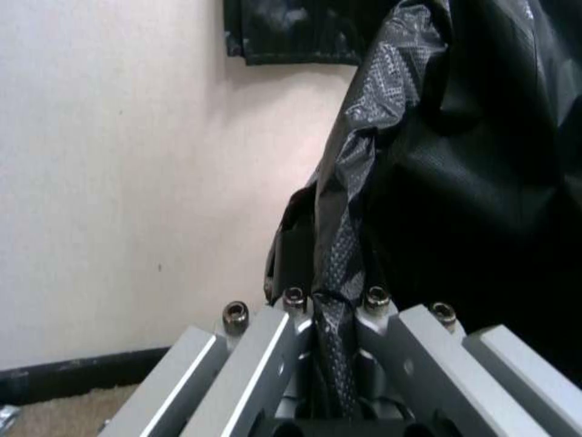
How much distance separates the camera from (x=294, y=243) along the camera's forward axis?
133 mm

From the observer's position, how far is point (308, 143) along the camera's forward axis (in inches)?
14.71

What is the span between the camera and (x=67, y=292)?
1.237 ft

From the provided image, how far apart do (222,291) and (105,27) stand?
0.919ft

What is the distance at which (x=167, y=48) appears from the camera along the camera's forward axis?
0.295 m

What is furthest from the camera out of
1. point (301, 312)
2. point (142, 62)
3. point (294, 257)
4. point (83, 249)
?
point (83, 249)

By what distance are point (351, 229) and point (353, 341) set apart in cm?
3.0

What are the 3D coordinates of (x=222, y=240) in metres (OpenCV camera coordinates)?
(-0.093, 0.021, 0.405)

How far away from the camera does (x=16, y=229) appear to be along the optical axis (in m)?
0.330

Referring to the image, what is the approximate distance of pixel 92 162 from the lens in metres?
0.321

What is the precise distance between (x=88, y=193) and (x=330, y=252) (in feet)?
1.094

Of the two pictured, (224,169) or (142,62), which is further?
(224,169)

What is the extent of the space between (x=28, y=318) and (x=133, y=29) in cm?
31.3

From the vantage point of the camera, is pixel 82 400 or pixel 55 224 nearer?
pixel 55 224

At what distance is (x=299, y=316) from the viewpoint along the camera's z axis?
4.02 inches

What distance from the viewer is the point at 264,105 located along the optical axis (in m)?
0.342

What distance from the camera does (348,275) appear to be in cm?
10.8

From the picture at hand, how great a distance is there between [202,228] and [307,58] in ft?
0.673

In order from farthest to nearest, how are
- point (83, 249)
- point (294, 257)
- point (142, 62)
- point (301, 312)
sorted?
point (83, 249) > point (142, 62) > point (294, 257) > point (301, 312)

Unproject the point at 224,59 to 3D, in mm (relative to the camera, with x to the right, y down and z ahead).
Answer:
(-71, -127, 311)

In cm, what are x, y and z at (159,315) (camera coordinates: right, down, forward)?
(-19.2, 10.4, 43.0)

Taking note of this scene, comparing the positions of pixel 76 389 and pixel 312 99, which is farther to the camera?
pixel 76 389

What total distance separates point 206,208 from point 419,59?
0.991 feet
